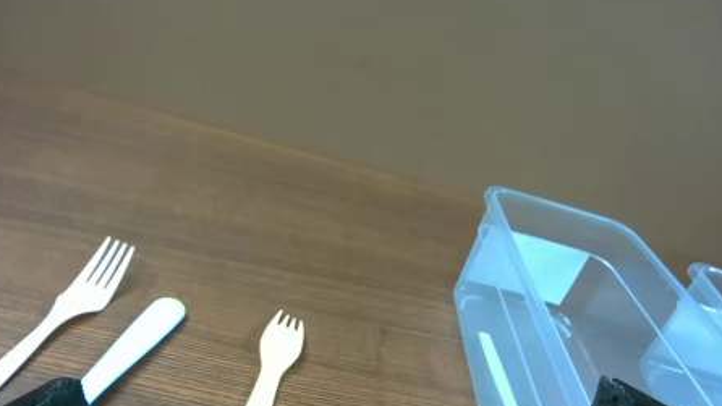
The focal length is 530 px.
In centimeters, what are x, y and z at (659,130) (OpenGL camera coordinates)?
(34.6, 8.4, -62.2)

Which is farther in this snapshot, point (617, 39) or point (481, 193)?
point (481, 193)

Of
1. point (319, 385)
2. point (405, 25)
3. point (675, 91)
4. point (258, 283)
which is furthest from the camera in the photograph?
point (675, 91)

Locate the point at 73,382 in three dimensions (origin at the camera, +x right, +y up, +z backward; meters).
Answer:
(-0.050, -0.031, -0.088)

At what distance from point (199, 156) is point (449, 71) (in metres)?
0.283

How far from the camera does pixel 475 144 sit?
2.060 feet

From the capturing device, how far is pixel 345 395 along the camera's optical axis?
12.64 inches

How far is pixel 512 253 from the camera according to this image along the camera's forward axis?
14.06 inches

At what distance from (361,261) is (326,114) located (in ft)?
0.713

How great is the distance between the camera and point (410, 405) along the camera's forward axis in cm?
33.2

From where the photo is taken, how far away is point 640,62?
583 mm

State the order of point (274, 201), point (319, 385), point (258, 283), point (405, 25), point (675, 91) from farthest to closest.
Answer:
point (675, 91)
point (405, 25)
point (274, 201)
point (258, 283)
point (319, 385)

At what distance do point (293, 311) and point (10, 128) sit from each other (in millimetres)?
322

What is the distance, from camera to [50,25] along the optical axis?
551 mm

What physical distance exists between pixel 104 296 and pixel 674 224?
2.202 ft

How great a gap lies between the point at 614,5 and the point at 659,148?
184mm

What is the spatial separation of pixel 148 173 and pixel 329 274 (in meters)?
0.193

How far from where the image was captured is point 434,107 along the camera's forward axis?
60.5 centimetres

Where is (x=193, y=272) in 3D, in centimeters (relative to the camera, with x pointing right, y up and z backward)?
(-12.2, -5.1, -37.6)

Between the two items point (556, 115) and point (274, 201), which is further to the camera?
point (556, 115)

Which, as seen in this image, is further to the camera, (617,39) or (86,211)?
(617,39)

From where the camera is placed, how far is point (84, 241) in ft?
1.205

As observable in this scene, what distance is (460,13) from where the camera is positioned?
1.827 feet
